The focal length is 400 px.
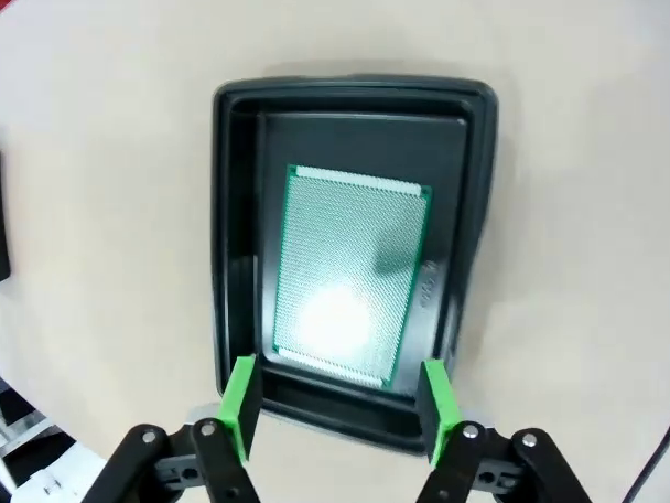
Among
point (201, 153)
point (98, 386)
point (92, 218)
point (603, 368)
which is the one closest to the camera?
point (603, 368)

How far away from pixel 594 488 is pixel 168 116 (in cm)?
38.6

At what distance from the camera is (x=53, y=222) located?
0.319m

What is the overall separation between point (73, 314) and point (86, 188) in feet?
0.453

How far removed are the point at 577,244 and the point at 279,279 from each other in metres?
0.169

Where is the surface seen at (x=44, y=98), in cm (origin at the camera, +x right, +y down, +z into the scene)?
(-28.6, -15.5, 29.4)

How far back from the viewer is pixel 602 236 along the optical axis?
6.51 inches

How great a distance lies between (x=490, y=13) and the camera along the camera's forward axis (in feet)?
0.527

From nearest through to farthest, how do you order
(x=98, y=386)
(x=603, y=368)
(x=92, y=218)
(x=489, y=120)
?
(x=489, y=120) < (x=603, y=368) < (x=92, y=218) < (x=98, y=386)

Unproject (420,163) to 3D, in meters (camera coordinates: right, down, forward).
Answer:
(0.043, -0.044, 0.192)

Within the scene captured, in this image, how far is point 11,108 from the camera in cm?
32.5

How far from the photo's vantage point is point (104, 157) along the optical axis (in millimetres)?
273

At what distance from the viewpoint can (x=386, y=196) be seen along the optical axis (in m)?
0.202

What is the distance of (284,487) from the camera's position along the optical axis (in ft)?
0.920

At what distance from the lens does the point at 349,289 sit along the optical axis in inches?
8.70

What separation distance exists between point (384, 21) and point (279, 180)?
10.6 cm

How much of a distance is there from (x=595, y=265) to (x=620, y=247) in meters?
0.017

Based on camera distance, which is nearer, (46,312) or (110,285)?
(110,285)

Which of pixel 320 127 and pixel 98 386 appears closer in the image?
pixel 320 127

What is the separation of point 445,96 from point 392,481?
0.243 m

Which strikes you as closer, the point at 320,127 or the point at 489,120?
the point at 489,120

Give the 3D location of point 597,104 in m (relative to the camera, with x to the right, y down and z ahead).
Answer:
(0.127, -0.073, 0.152)

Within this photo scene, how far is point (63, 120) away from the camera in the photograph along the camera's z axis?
28.7 cm
